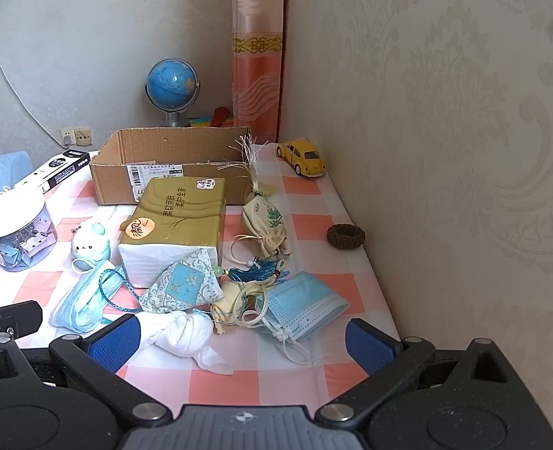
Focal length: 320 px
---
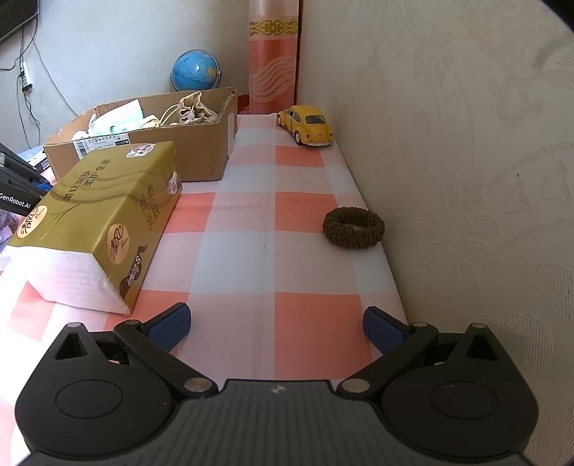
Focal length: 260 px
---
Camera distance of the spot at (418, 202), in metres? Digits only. 0.157
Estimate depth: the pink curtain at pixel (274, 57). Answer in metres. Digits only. 0.652
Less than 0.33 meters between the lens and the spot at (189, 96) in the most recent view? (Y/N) Y.
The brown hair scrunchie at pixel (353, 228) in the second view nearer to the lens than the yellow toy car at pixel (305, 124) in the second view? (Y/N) Y.
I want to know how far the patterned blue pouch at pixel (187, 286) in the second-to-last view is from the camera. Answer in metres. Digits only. 0.264
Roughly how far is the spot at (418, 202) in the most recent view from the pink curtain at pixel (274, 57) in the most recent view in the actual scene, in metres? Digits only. 0.732
